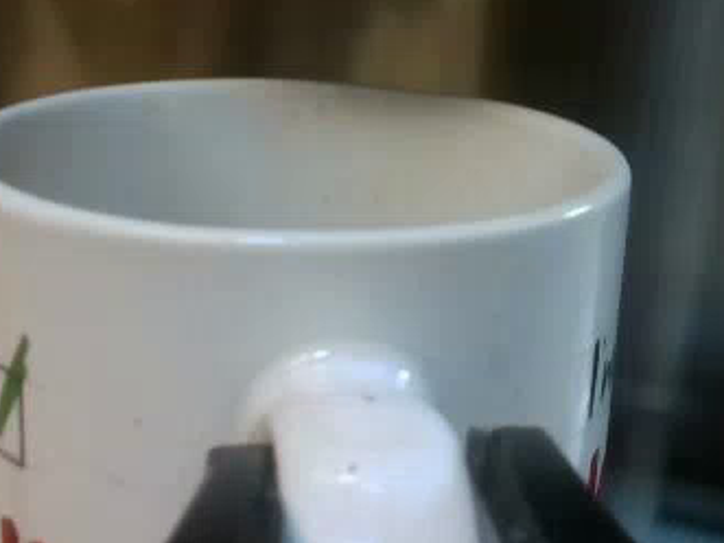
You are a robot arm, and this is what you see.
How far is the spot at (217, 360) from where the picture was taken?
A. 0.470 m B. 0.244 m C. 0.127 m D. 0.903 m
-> C. 0.127 m
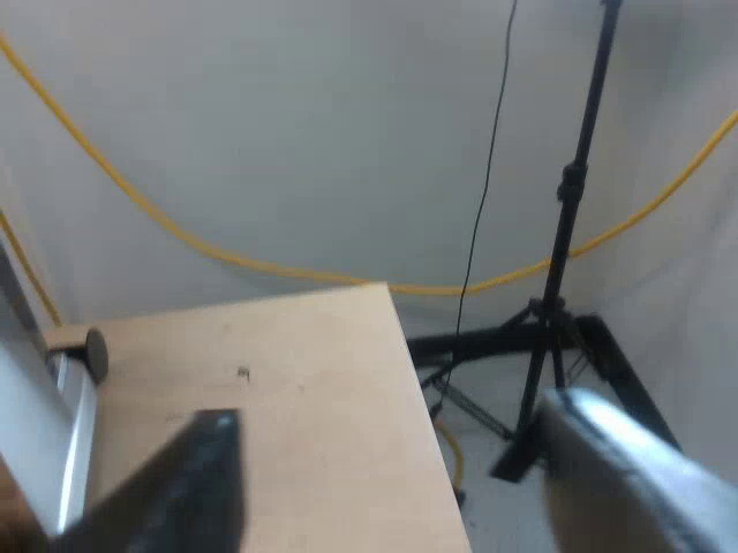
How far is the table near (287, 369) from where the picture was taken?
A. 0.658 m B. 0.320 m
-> A. 0.658 m
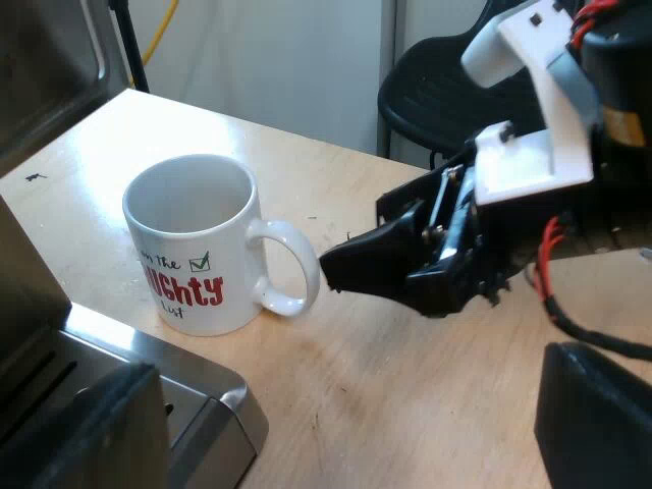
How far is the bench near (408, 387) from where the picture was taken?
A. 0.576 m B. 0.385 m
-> B. 0.385 m
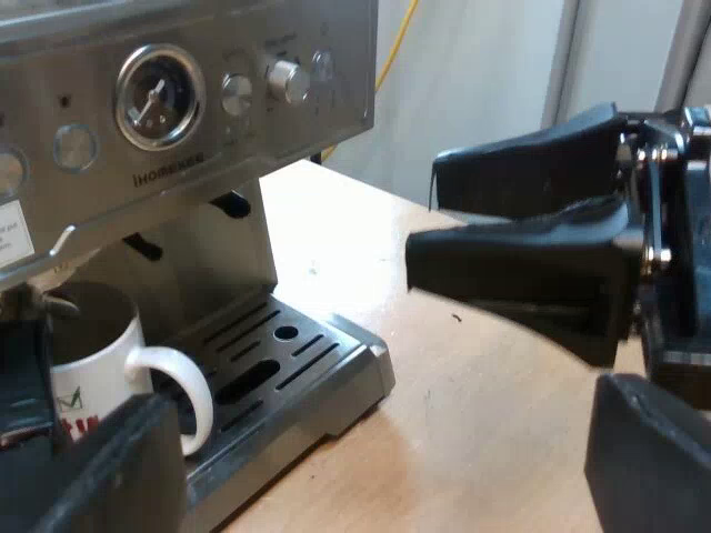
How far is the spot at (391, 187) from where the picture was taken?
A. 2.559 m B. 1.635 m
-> B. 1.635 m
